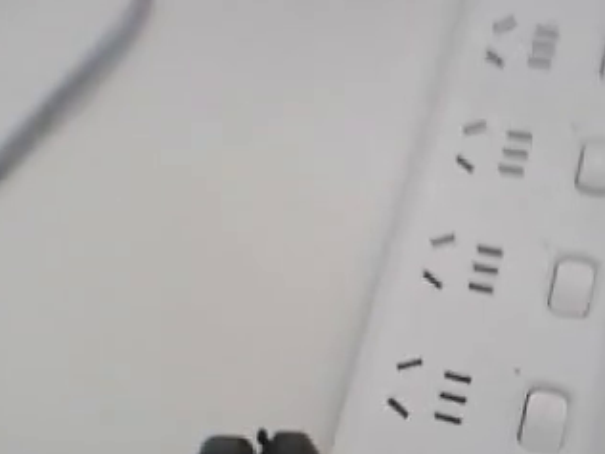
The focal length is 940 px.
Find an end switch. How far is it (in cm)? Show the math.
Pixel: (540, 420)
Edge pixels: (538, 450), (550, 390)
Apparent span = sqrt((550 - 538)^2 + (450 - 390)^2) = 61 px
Real span ≈ 1.8 cm
Depth = focal length * real span / apparent span = 940 * 1.8 / 61 = 27.7 cm
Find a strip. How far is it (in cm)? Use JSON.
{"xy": [540, 240], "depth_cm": 28.8}
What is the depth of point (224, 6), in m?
0.38
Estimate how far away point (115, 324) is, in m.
0.33
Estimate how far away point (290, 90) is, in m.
0.36
